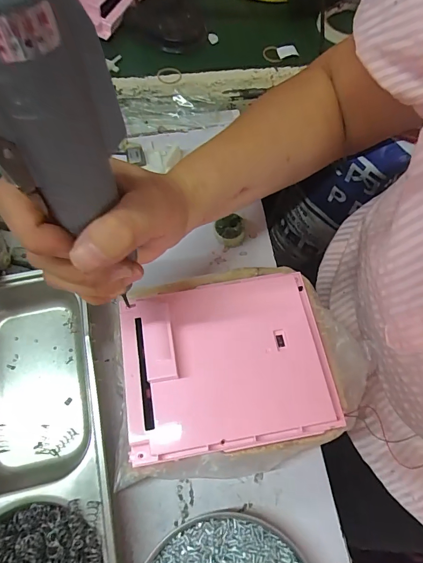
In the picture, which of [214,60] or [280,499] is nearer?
[280,499]

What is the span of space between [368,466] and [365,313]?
0.483 ft

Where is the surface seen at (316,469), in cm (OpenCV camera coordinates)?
(8.7, 15.5, 29.4)

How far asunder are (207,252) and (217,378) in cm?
14.7

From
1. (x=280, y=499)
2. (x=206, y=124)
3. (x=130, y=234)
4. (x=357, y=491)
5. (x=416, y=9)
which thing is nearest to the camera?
(x=130, y=234)

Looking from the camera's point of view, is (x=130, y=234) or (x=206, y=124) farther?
(x=206, y=124)

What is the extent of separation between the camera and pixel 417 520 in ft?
1.080

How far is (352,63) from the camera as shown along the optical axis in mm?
292

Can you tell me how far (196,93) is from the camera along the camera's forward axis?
0.442 metres

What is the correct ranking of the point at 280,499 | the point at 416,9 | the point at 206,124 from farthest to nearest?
the point at 206,124
the point at 280,499
the point at 416,9

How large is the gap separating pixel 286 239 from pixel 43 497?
2.773 feet

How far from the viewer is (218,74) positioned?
0.460m

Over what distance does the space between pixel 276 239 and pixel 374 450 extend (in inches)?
29.06

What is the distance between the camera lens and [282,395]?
0.884 ft

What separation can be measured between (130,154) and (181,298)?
0.202 meters

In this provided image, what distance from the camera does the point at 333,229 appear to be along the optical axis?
81.1 centimetres

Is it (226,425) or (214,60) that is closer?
(226,425)

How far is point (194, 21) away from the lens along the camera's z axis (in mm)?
493

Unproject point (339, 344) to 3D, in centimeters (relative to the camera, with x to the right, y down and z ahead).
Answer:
(10.8, 5.3, 30.2)

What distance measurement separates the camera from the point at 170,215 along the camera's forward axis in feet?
0.633

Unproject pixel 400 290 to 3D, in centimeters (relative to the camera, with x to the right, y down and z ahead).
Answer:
(13.1, 0.7, 24.8)

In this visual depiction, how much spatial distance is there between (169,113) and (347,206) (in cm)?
45.8

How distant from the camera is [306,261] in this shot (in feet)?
3.166
